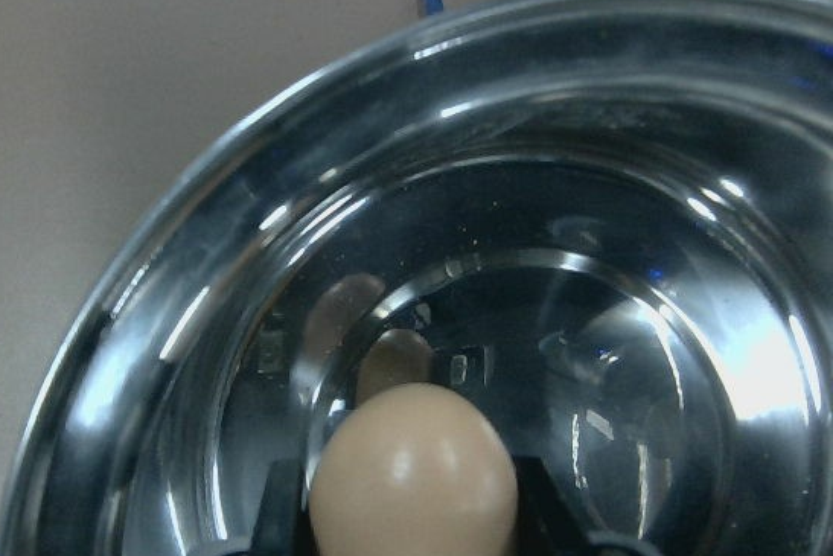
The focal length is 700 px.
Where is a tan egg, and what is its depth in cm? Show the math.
Location: (414, 491)
Endpoints: (309, 498), (517, 498)
Apparent size = 517 - 309 = 208 px
True size ≈ 4.0 cm
Distance = focal length · true size / apparent size = 700 · 4.0 / 208 = 13.5 cm
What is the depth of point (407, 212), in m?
0.19
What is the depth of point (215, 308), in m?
0.14
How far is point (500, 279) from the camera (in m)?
0.21
